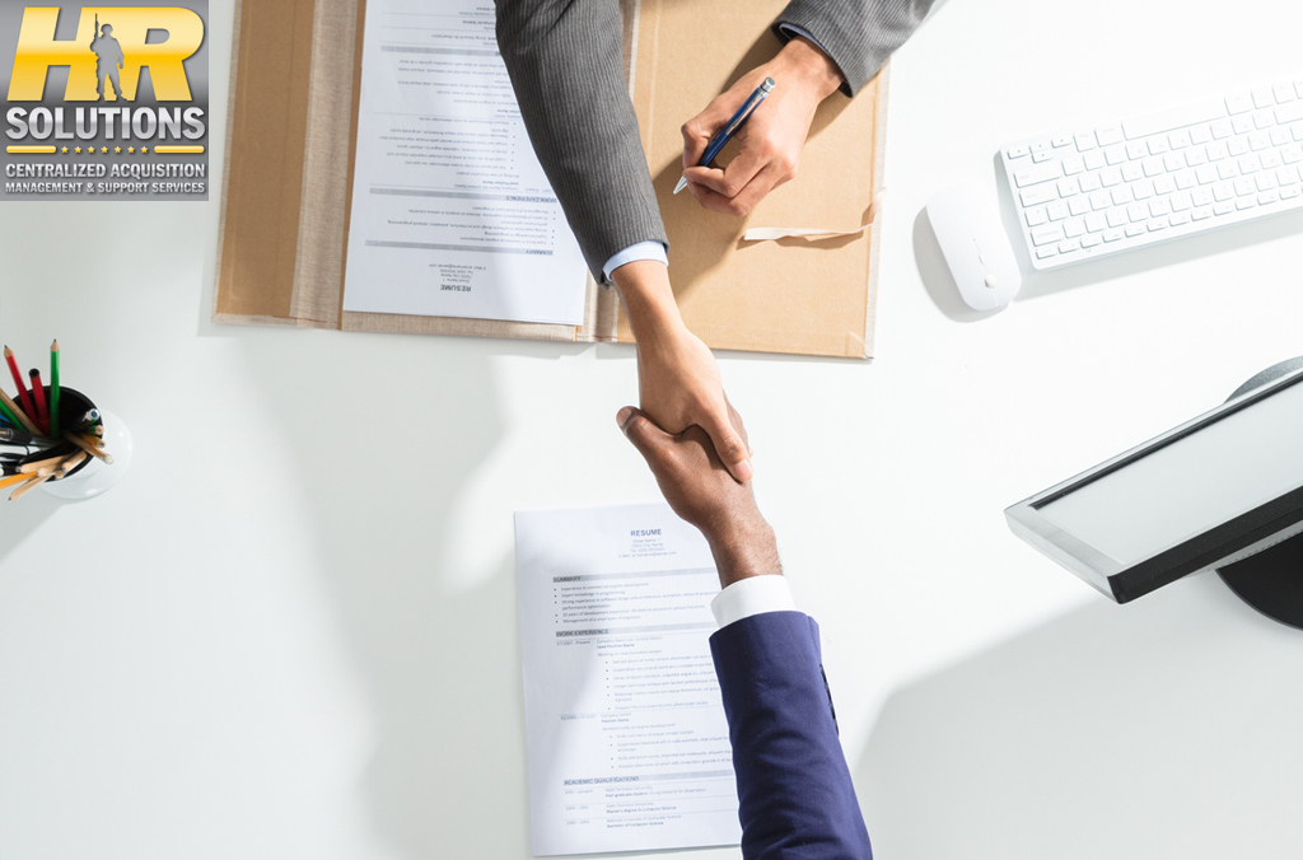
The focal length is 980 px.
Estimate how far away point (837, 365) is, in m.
0.85
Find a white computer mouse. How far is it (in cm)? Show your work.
Pixel: (975, 247)
Edges: (948, 188), (1002, 307)
Size in pixels = √((1002 - 948)² + (307 - 188)²) = 131 px
True size ≈ 11.1 cm
Depth = focal length × true size / size in pixels = 980 × 11.1 / 131 = 83.0 cm
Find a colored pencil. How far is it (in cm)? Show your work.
Pixel: (54, 388)
Edges: (54, 436), (56, 337)
Size in pixels = √((56 - 54)² + (436 - 337)²) = 99 px
True size ≈ 7.6 cm
Depth = focal length × true size / size in pixels = 980 × 7.6 / 99 = 75.2 cm
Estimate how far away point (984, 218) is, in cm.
84.1
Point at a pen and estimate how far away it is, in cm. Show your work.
Pixel: (729, 127)
Edges: (675, 194), (773, 78)
Size in pixels = √((773 - 675)² + (194 - 78)²) = 152 px
True size ≈ 12.4 cm
Depth = focal length × true size / size in pixels = 980 × 12.4 / 152 = 79.9 cm
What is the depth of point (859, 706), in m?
0.82
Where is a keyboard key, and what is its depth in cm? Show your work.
Pixel: (1173, 118)
Edges: (1122, 130), (1226, 107)
Size in pixels = √((1226 - 1122)² + (130 - 107)²) = 107 px
True size ≈ 9.1 cm
Depth = focal length × true size / size in pixels = 980 × 9.1 / 107 = 83.3 cm
